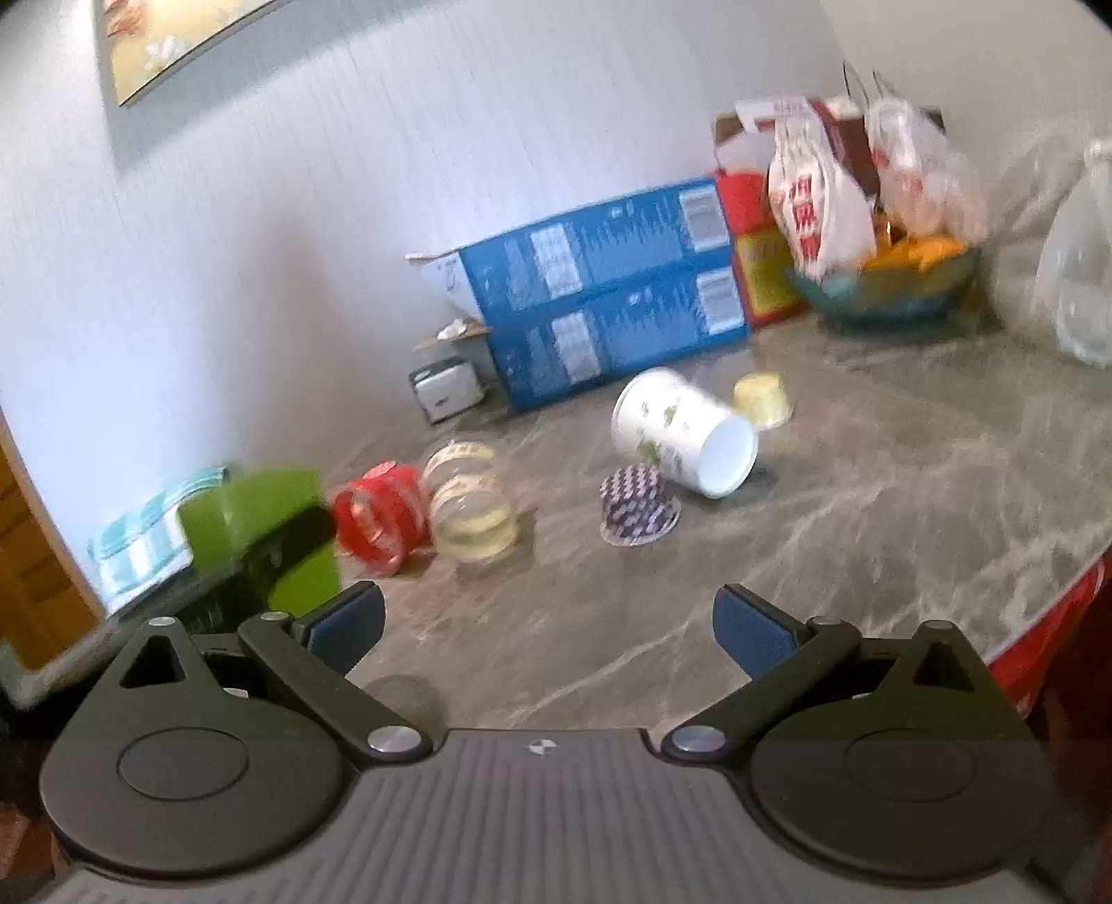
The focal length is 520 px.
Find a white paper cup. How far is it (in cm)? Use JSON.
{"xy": [666, 422], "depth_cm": 30.4}
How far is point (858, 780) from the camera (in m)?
0.042
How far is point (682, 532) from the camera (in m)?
0.287
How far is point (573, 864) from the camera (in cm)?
3.7
